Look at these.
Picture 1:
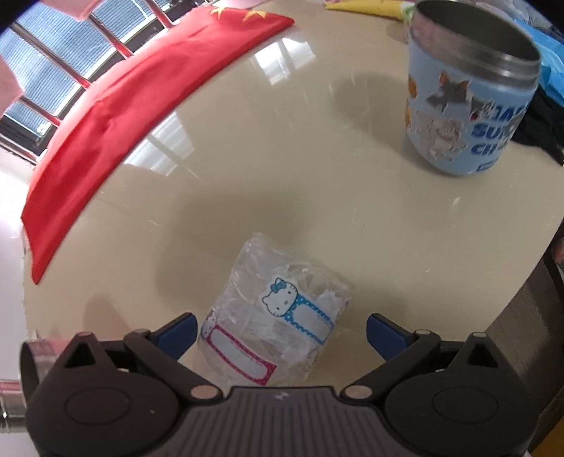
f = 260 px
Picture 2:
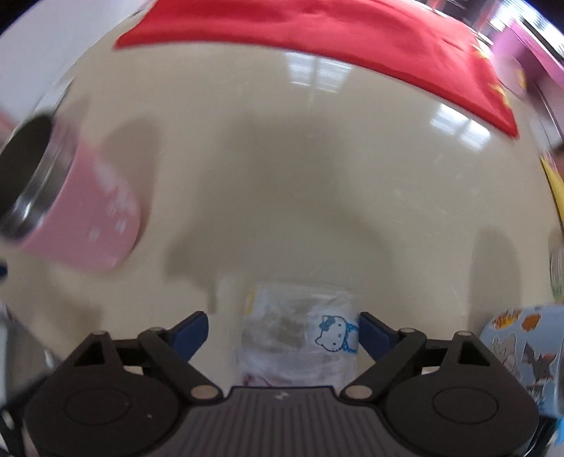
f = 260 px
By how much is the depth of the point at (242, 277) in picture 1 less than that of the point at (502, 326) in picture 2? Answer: 2.5 centimetres
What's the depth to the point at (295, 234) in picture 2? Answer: 19.8 centimetres
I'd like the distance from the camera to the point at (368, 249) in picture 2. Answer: 19.7 centimetres
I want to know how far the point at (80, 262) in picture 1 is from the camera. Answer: 28.9 centimetres
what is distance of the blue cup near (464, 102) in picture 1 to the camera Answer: 9.5 centimetres
